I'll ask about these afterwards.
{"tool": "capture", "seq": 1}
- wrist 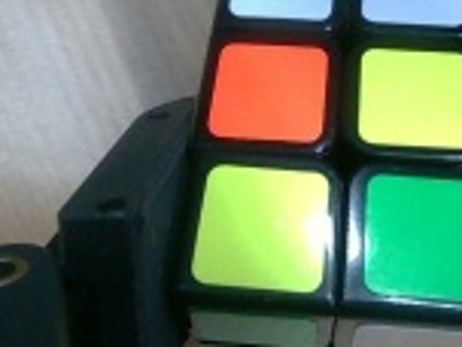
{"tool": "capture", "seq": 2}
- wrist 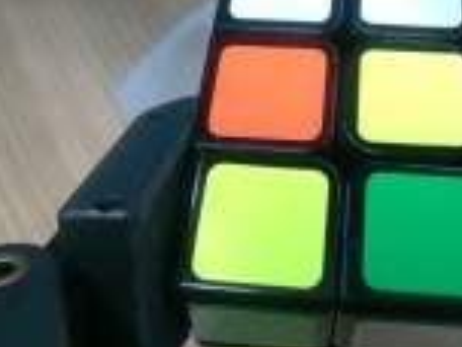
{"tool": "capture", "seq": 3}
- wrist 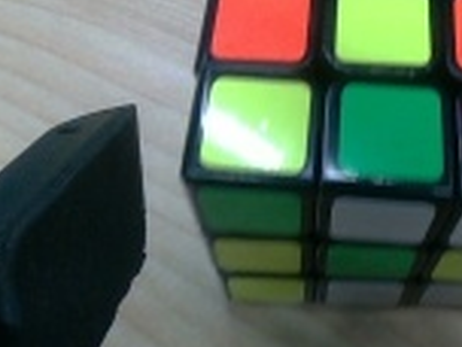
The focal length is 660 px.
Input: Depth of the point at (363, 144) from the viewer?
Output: Roughly 0.091 metres
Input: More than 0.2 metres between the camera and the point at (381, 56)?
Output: Nope
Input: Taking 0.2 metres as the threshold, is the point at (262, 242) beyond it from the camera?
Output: Nope
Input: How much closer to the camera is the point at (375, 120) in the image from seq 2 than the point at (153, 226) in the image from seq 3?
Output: 0.079 metres
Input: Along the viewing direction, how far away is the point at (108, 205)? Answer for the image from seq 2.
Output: Roughly 0.065 metres
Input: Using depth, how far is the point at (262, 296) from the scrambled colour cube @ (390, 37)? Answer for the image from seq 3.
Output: Roughly 0.061 metres
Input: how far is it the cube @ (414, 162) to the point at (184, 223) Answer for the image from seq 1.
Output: Roughly 0.026 metres
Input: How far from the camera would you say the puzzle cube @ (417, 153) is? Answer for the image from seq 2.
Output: Roughly 0.069 metres
